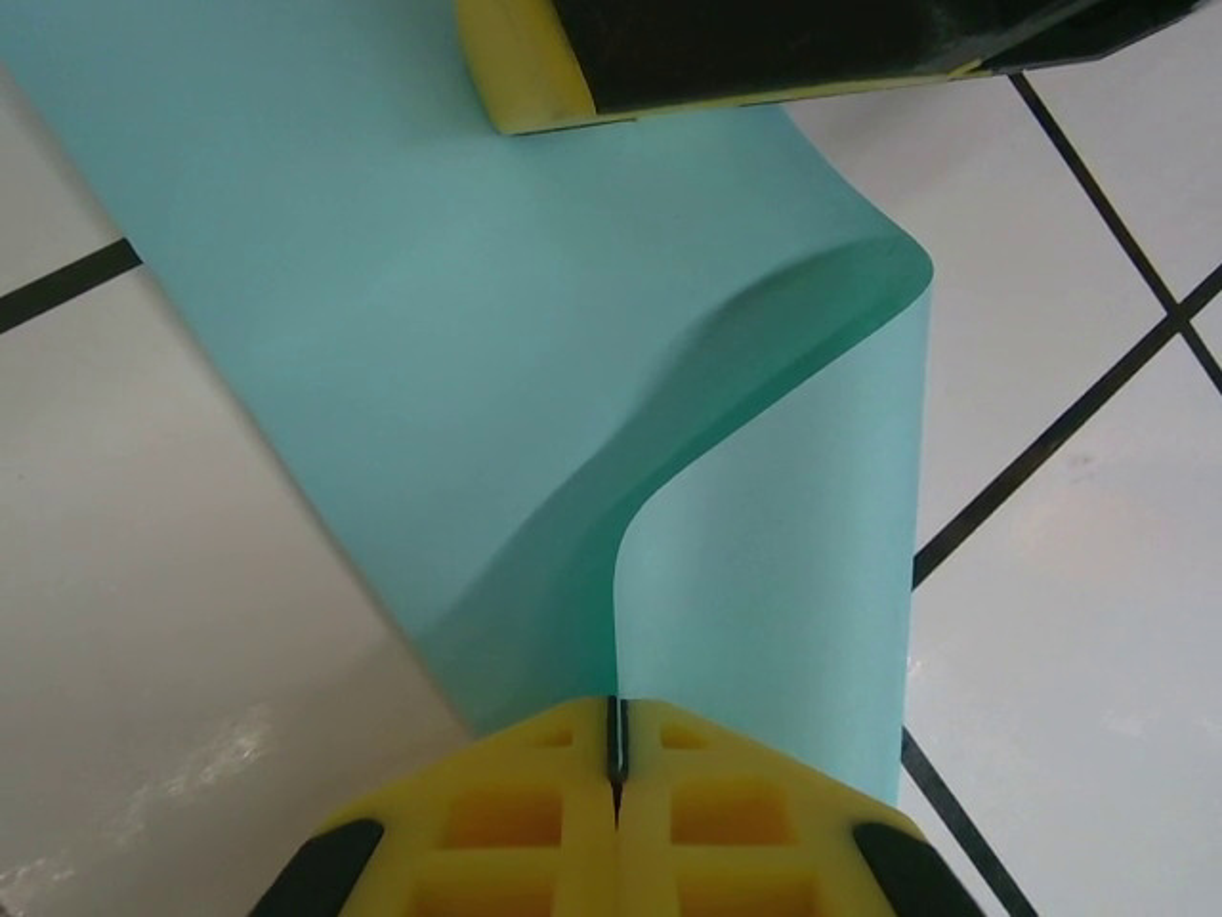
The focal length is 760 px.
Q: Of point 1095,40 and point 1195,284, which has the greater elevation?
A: point 1095,40
